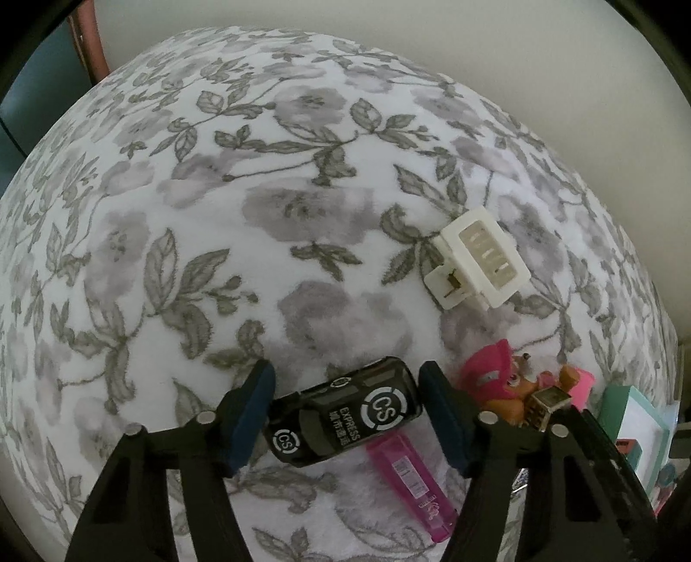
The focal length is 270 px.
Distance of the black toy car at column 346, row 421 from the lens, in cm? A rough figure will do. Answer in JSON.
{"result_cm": 9}

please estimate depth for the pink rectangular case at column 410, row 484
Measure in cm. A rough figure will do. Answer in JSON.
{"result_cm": 10}

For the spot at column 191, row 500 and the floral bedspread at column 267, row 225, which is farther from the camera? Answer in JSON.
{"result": "floral bedspread at column 267, row 225"}

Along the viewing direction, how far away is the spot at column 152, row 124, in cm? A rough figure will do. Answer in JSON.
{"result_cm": 16}

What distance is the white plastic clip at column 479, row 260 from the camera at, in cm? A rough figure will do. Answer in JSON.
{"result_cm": 13}

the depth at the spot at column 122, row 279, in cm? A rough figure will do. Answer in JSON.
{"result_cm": 12}

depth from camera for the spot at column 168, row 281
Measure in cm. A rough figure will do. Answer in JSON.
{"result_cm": 13}

